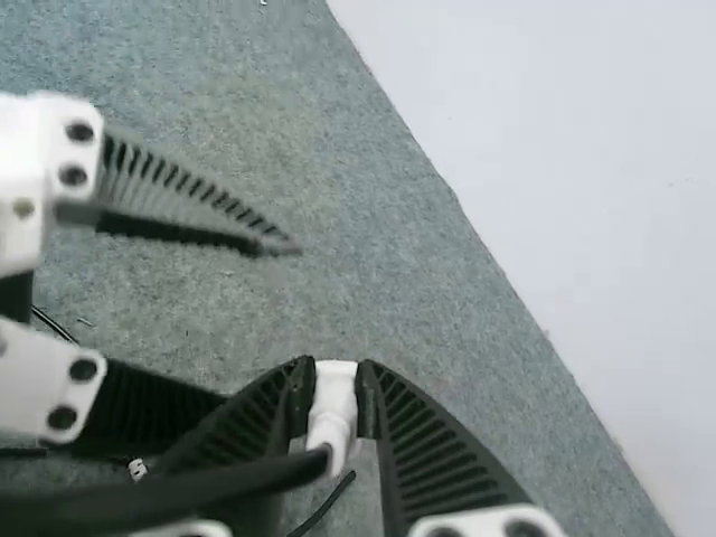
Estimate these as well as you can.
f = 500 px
Which lies at the greater depth: point (112, 84) or the white plug seen at (332, 417)?
a. the white plug seen at (332, 417)
b. point (112, 84)
b. point (112, 84)
I need the actual distance from point (530, 124) to the white plug seen at (332, 417), not the on-screen one.
a. 60 centimetres
b. 41 centimetres
b. 41 centimetres
Determine whether point (449, 380) is located at a distance greater than 20 centimetres from the camera.
a. No
b. Yes
b. Yes
How far does point (397, 263) lie from the point of view of this shot?
a. 65 centimetres
b. 44 centimetres
b. 44 centimetres
Work out how far point (530, 124) is from the camera's viewpoint.
a. 25 centimetres
b. 45 centimetres
c. 82 centimetres
b. 45 centimetres
